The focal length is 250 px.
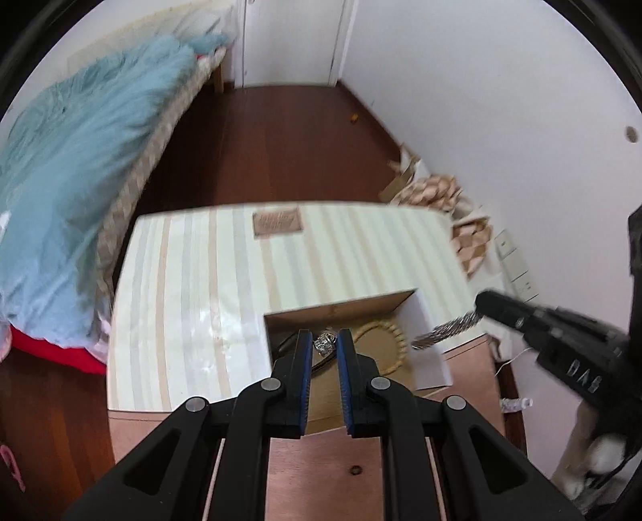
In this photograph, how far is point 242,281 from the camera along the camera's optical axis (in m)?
0.318

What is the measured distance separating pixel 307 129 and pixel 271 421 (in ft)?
5.136

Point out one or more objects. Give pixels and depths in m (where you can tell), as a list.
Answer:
- open box [431, 353]: 0.246 m
- sparkly silver ring [323, 344]
- silver chain [443, 332]

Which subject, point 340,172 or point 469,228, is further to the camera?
point 340,172

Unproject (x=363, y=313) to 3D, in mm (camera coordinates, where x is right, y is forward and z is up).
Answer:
(49, 289, -49)

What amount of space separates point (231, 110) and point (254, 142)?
53.5 centimetres

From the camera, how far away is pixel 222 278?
0.315 meters

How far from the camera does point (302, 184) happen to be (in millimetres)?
1065

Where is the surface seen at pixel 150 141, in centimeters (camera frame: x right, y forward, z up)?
(-44.6, 45.3, 33.9)

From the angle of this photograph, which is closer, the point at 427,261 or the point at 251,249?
the point at 251,249

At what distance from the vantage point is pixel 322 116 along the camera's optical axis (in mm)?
1452

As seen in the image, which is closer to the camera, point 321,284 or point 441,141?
point 321,284

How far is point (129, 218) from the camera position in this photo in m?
0.397

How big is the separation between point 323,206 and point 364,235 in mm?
84

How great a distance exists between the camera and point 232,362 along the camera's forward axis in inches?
10.42

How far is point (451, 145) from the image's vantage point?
85.5cm

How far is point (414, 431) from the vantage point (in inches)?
2.04

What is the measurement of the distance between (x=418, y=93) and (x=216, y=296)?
4.224ft
